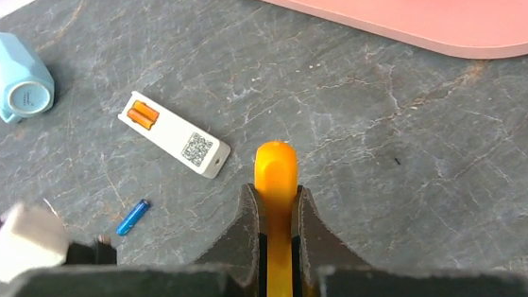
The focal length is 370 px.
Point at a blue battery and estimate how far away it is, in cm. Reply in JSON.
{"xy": [133, 217], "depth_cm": 36.3}
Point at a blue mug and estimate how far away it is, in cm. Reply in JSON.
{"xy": [20, 86], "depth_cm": 45.0}
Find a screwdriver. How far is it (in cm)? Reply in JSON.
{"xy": [276, 171], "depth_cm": 12.8}
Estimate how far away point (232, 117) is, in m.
0.357
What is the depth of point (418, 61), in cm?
29.3
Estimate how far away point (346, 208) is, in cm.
28.1
